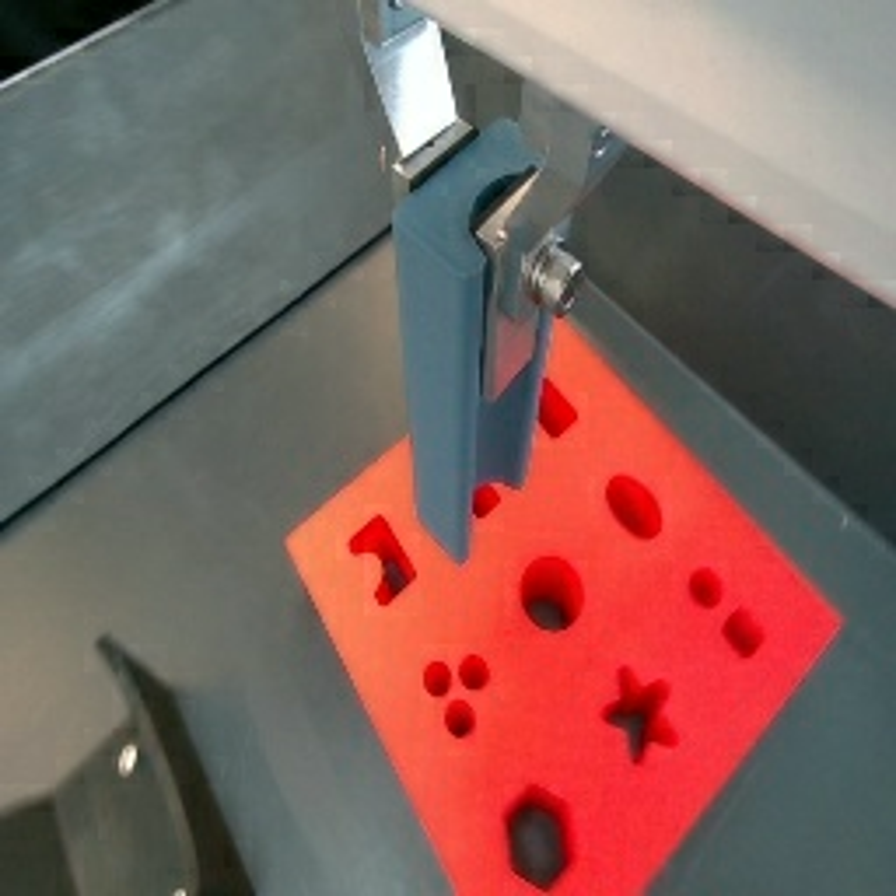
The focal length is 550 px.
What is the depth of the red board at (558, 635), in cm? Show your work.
Physical size ≈ 22.8 cm
Edges: (397, 771), (726, 494)
Size in the image = √((726 - 397)² + (771 - 494)²) = 430 px
Depth = focal length · physical size / size in the image = 550 · 22.8 / 430 = 29.2 cm
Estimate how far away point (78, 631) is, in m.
0.38
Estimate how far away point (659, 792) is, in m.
0.27
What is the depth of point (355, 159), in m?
0.51
